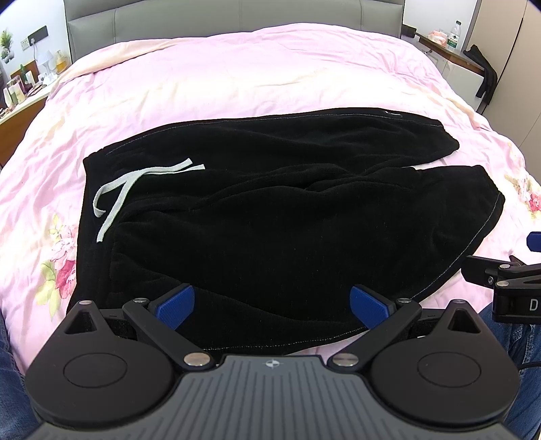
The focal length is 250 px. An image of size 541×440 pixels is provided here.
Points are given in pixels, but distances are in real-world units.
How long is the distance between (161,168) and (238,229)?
0.192 m

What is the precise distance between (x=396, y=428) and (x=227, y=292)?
27.0cm

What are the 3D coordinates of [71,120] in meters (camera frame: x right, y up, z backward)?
(-0.563, 0.311, -0.489)

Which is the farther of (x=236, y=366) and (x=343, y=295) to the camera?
(x=343, y=295)

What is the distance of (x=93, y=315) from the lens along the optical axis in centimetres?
7.4

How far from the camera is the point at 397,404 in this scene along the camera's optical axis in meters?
0.043

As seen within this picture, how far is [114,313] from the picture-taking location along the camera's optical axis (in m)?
0.084

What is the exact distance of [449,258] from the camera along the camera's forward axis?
0.326 meters

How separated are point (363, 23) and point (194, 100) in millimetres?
866

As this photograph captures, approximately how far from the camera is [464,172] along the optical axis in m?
0.446

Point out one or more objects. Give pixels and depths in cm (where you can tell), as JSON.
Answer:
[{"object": "grey padded headboard", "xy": [236, 16], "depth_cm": 71.1}, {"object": "black pants", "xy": [271, 216], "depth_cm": 35.2}, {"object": "pale grey drawstring", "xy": [127, 184], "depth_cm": 37.5}, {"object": "bedside table", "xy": [18, 125]}, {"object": "bed", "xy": [236, 77], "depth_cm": 57.7}]

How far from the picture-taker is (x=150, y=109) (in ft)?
1.656

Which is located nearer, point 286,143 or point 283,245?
point 283,245

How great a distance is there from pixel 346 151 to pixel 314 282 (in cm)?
26.5

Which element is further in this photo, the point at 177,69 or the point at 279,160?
the point at 177,69

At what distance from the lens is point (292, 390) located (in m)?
0.052

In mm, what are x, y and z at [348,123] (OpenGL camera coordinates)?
(167, 233, -495)

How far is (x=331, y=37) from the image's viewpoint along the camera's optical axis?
0.673 meters
